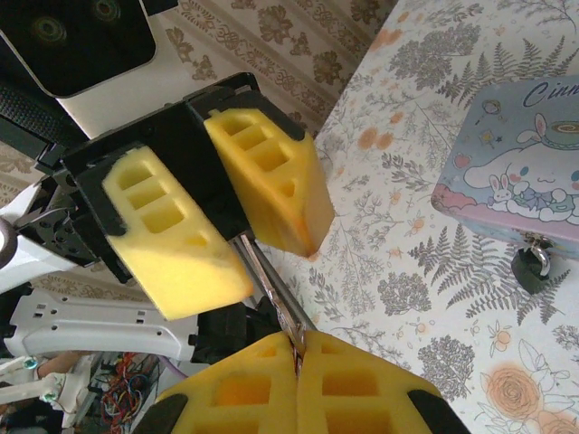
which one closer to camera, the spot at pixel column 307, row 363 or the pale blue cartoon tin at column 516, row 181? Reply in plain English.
The spot at pixel column 307, row 363 is the nearer one.
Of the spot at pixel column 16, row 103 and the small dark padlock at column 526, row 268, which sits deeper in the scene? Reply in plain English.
The more distant is the small dark padlock at column 526, row 268.
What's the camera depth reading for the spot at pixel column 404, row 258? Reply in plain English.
Close to 16.6in.
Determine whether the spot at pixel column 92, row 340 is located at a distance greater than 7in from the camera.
yes
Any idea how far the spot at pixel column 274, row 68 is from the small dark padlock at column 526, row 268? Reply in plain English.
About 22.3in, straight-line.
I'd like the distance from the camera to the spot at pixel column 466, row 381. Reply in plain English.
12.5in from the camera.
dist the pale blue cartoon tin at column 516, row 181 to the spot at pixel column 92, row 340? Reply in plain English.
They're about 17.7in apart.
